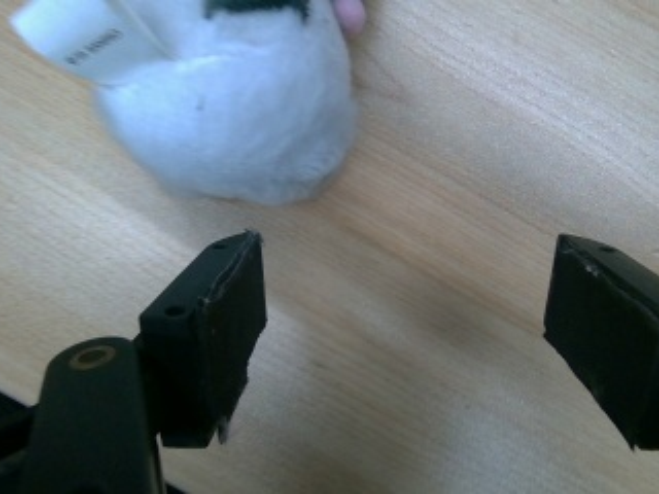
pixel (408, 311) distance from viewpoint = 129 millimeters
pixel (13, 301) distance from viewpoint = 141 millimeters
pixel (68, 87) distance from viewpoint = 137 millimeters
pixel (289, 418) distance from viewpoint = 134 millimeters
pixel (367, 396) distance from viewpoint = 131 millimeters
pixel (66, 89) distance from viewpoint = 137 millimeters
